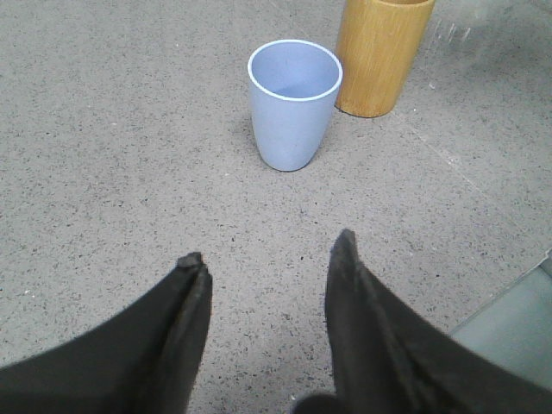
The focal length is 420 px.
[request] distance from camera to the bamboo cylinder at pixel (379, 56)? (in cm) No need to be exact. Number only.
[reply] 41
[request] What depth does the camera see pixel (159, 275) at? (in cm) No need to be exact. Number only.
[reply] 35
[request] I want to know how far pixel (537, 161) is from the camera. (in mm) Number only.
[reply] 446
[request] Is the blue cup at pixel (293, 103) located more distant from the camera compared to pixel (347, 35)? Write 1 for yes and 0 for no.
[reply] 0
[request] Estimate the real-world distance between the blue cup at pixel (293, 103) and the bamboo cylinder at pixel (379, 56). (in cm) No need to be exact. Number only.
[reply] 13
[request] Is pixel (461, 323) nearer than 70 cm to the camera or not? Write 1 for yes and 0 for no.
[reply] 1
